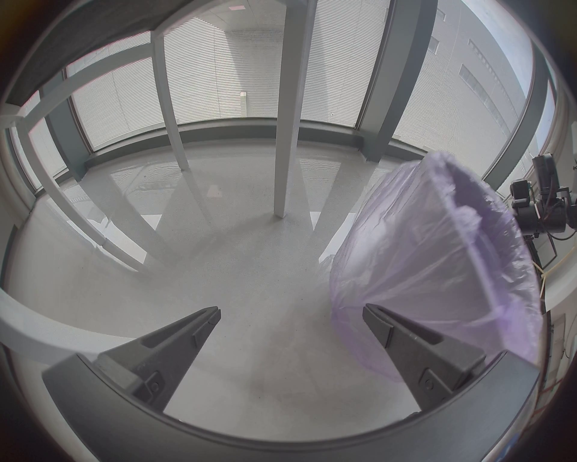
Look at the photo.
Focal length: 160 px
camera depth of pixel x=330, y=336 (inches) = 9
sensor-to-pixel x=374, y=167 distance (inches) = 20
pixel x=220, y=252 distance from pixel x=374, y=167 (inches) = 23
